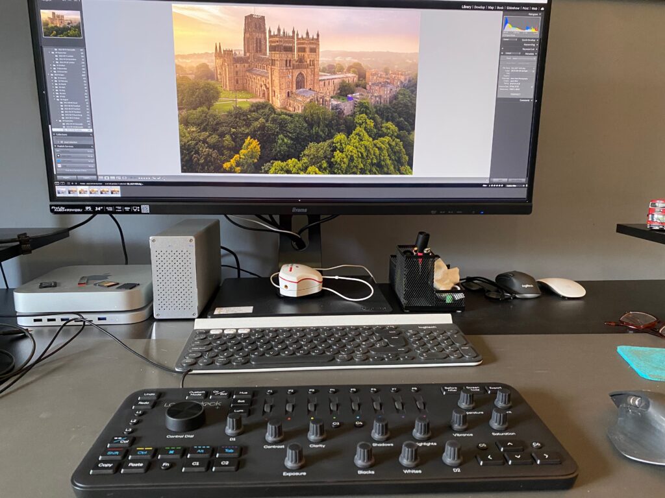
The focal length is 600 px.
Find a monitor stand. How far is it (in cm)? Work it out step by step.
Location: (309, 305)
Opposite edges: (217, 293), (375, 283)
Size in pixels = sqrt((375 - 217)**2 + (293 - 283)**2) = 158 px
Actual size ~ 24.8 cm
Distance from the camera = focal length * actual size / size in pixels = 600 * 24.8 / 158 = 94.2 cm
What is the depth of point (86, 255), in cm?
114.1
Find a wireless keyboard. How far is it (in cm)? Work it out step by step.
Location: (327, 343)
Opposite edges: (184, 349), (468, 341)
Size in pixels = sqrt((468 - 184)**2 + (349 - 341)**2) = 284 px
Actual size ~ 37.7 cm
Distance from the camera = focal length * actual size / size in pixels = 600 * 37.7 / 284 = 79.6 cm
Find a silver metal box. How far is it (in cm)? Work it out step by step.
Location: (186, 268)
Opposite edges: (172, 316), (197, 220)
Size in pixels = sqrt((197 - 172)**2 + (316 - 220)**2) = 99 px
Actual size ~ 15.0 cm
Distance from the camera = focal length * actual size / size in pixels = 600 * 15.0 / 99 = 90.9 cm
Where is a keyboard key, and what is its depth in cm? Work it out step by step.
Location: (291, 360)
Opposite edges: (250, 361), (334, 358)
Size in pixels = sqrt((334 - 250)**2 + (361 - 358)**2) = 84 px
Actual size ~ 10.4 cm
Distance from the camera = focal length * actual size / size in pixels = 600 * 10.4 / 84 = 74.3 cm
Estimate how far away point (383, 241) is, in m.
1.174
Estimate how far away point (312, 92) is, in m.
0.933
